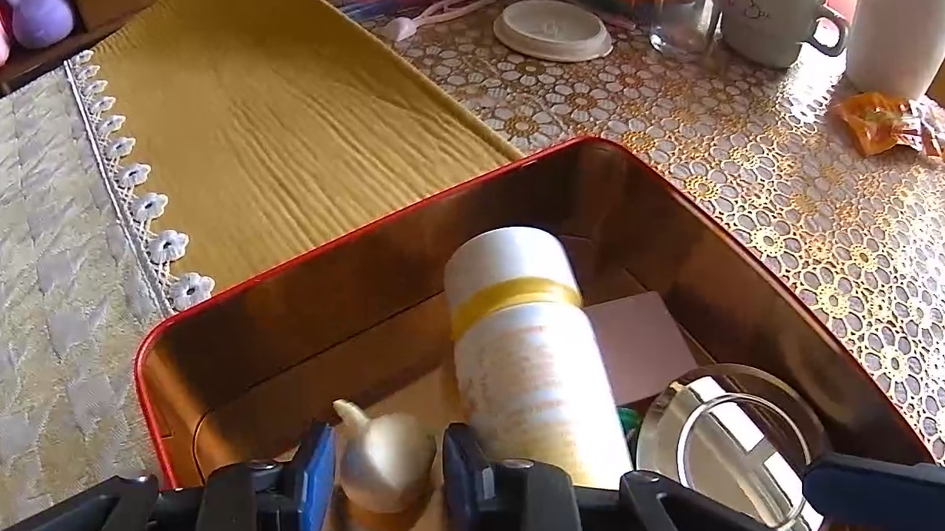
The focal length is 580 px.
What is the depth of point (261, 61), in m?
0.364
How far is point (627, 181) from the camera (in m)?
0.197
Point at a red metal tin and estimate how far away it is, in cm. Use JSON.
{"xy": [317, 263], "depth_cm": 17.3}
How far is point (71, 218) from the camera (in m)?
0.286
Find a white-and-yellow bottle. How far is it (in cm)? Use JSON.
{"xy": [530, 356], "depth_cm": 14.2}
